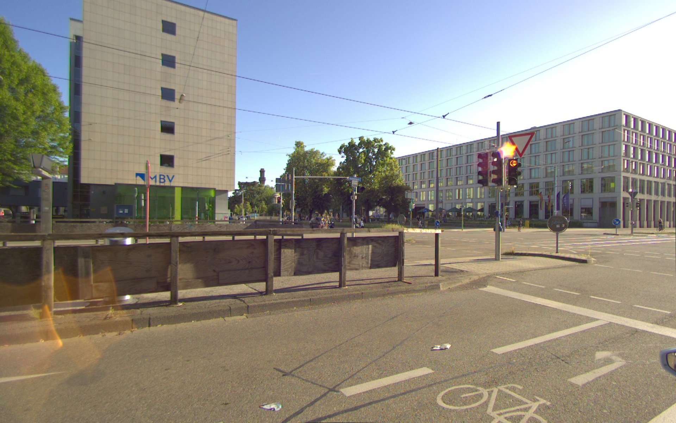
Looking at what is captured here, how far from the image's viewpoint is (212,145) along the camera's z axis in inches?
1494

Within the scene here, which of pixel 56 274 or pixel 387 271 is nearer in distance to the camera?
pixel 56 274

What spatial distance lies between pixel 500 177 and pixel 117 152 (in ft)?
116

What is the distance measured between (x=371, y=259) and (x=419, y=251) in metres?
7.56

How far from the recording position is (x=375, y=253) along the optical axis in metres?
7.01

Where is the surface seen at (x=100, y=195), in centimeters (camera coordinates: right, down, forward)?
(-2297, -171, 3319)

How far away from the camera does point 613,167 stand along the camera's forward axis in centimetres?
7016

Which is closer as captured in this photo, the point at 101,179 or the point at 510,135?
the point at 510,135

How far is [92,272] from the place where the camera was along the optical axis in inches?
179

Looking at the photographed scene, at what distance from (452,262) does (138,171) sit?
30158mm

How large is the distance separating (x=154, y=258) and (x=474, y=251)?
40.5 feet

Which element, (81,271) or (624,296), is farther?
(624,296)

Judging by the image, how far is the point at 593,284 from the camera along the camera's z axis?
7.65 metres

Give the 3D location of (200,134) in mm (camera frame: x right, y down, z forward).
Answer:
(-15125, -8245, 37356)

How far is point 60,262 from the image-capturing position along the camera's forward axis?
4399 millimetres

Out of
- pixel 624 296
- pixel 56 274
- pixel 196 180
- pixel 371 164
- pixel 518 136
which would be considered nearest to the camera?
pixel 56 274

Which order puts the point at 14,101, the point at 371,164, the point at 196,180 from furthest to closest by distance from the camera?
the point at 371,164
the point at 196,180
the point at 14,101

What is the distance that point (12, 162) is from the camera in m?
23.2

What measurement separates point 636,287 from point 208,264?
8670mm

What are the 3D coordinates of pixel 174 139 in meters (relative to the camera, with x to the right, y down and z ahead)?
(-17.30, -7.43, 36.09)

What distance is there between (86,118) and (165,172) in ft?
25.9

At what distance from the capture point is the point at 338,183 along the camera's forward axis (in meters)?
70.9

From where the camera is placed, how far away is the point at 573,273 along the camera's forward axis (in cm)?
894
